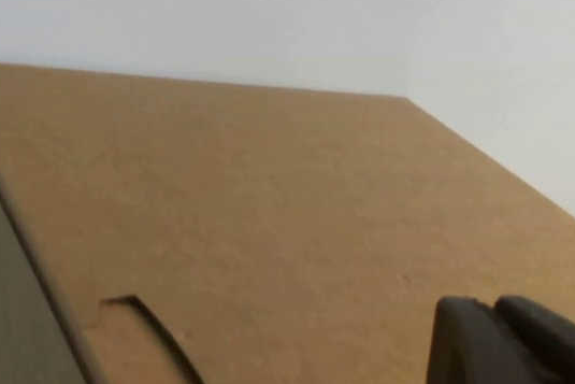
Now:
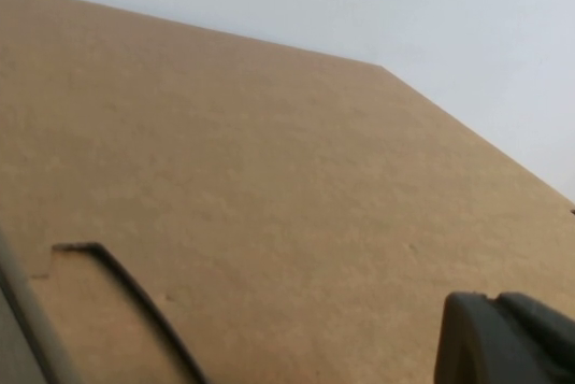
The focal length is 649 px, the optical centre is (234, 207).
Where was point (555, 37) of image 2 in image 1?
[549, 113]
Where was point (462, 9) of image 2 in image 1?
[451, 103]
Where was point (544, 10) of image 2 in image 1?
[533, 93]
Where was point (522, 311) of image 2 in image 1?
on the gripper
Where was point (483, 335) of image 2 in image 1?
on the gripper
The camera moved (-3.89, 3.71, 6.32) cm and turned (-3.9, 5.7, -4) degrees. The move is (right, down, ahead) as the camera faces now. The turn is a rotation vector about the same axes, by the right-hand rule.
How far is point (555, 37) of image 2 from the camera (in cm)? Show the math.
Same point in image 1: (549, 113)
Lens distortion: small
With the camera's turn undone = (549, 113) rotated by (3.9, -5.7, 4) degrees = (483, 92)
Shift in x = 483 - 555 = -72 px
Pixels from centre = 483 - 234 = 249 px
Depth = (focal length * move right - pixels from centre * move ahead) / shift = (649 * (-3.89) - 249 * 6.32) / (-72) = (-2524.61 - 1573.68) / (-72) = -4098.29 / (-72) = 56.9 cm
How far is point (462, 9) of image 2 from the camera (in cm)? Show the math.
Same point in image 1: (451, 103)
Lens distortion: small
With the camera's turn undone = (451, 103) rotated by (3.9, -5.7, 4) degrees = (392, 74)
Shift in x = 392 - 462 = -70 px
Pixels from centre = 392 - 234 = 158 px
Depth = (focal length * move right - pixels from centre * move ahead) / shift = (649 * (-3.89) - 158 * 6.32) / (-70) = (-2524.61 - 998.56) / (-70) = -3523.17 / (-70) = 50.3 cm
